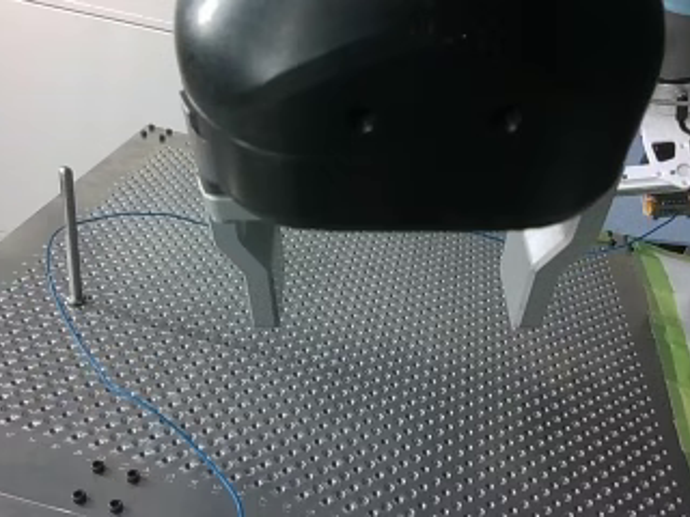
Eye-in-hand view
Say the depth of the spot at 462,378. Use cm.

70.5

In this image, is the spot at 279,431 over 40 centimeters away from the camera?

Yes

How far does the spot at 236,492 lie from the point of view of this shot? Use cm.

53.8

between the spot at 87,397 and the spot at 223,285 which is further from camera

spot at 223,285

What's the distance to the spot at 497,446 from the camera position? Use cm.

63.0

